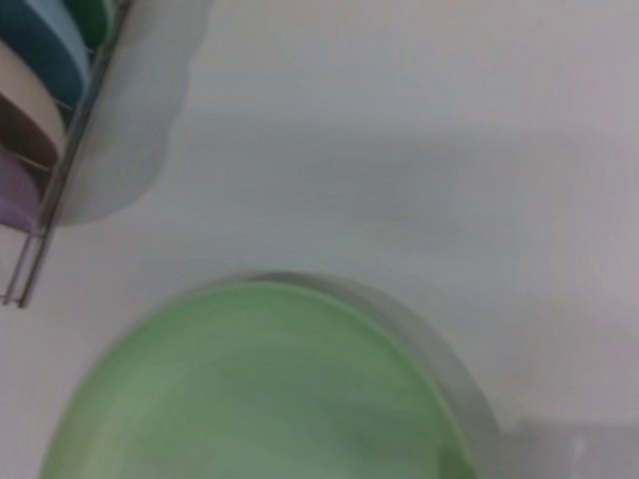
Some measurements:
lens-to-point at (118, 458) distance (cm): 27.4
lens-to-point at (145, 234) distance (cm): 30.5
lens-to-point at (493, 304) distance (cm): 23.5
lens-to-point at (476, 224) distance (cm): 24.5
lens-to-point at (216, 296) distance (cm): 26.6
